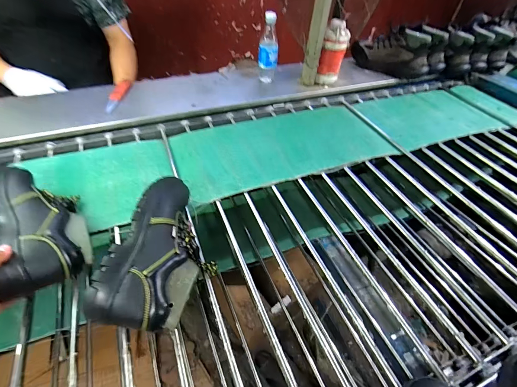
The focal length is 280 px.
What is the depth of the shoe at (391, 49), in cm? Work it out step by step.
Edge pixels: (351, 47), (428, 53)
Physical span across the line of sight ≈ 28.7 cm
Span in the image = √((428 − 351)² + (53 − 47)²) = 77 px
Depth = focal length × physical span ÷ span in the image = 280 × 28.7 ÷ 77 = 104.4 cm
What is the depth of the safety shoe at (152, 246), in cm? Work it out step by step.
Edge pixels: (182, 180), (93, 322)
Physical span across the line of sight ≈ 28.8 cm
Span in the image = √((182 − 93)² + (322 − 180)²) = 168 px
Depth = focal length × physical span ÷ span in the image = 280 × 28.8 ÷ 168 = 48.0 cm
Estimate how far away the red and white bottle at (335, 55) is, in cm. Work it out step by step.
Edge pixels: (340, 18), (327, 85)
Physical span across the line of sight ≈ 22.7 cm
Span in the image = √((340 − 327)² + (85 − 18)²) = 68 px
Depth = focal length × physical span ÷ span in the image = 280 × 22.7 ÷ 68 = 93.5 cm
